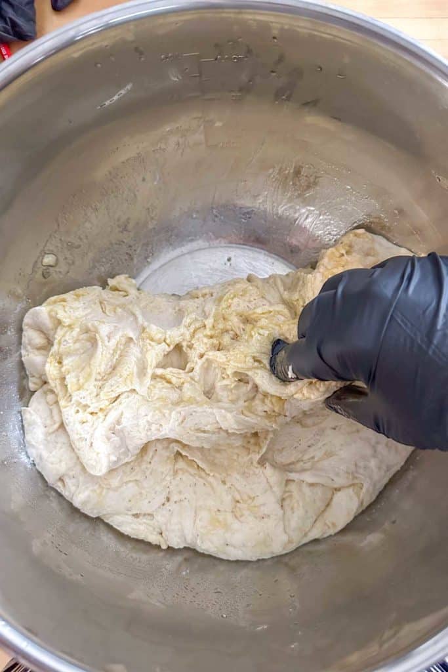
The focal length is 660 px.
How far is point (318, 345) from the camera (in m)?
0.33
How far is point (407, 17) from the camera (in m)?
0.50
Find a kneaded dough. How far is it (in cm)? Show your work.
Pixel: (199, 413)
Opposite edges: (27, 372), (403, 461)
Span in the image = sqrt((403 - 27)**2 + (461 - 372)**2) = 386 px
Actual span ~ 25.0 cm
Depth = focal length * actual span / span in the image = 660 * 25.0 / 386 = 42.7 cm
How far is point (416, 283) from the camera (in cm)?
29.9
